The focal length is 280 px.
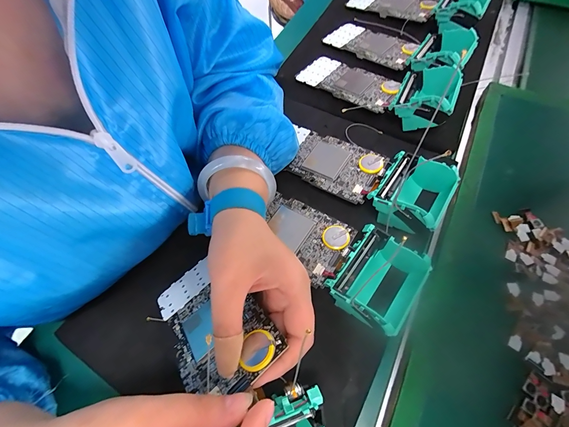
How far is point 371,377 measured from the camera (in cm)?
21.7

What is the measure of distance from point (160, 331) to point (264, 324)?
0.11 meters

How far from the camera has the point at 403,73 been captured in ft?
1.15

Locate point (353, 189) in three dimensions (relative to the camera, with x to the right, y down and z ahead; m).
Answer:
(0.068, -0.024, 0.276)

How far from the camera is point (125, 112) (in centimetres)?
18.1

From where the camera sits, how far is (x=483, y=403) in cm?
19.9

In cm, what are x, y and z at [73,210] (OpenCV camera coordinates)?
(-13.2, -0.2, 17.6)

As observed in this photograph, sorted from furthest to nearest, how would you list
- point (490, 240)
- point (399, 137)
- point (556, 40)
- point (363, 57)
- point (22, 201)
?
1. point (556, 40)
2. point (363, 57)
3. point (399, 137)
4. point (490, 240)
5. point (22, 201)

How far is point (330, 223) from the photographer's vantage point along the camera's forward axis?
264 millimetres

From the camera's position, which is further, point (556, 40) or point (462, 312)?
point (556, 40)

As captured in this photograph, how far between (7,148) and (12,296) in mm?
88

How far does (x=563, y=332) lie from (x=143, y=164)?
345 mm

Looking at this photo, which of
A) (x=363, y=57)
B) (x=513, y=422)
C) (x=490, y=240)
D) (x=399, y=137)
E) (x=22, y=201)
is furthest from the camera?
(x=363, y=57)

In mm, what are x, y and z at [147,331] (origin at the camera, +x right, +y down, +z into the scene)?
(-117, 101, 238)

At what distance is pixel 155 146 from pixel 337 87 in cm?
24.9

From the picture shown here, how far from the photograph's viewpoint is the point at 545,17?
0.46 metres

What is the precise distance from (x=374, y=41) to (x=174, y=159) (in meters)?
0.36

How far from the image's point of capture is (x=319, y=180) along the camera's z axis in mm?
288

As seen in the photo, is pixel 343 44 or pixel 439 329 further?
pixel 343 44

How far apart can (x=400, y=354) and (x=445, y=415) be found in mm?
45

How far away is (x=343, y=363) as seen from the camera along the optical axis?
226 mm

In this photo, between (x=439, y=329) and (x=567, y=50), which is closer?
(x=439, y=329)

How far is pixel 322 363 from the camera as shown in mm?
229
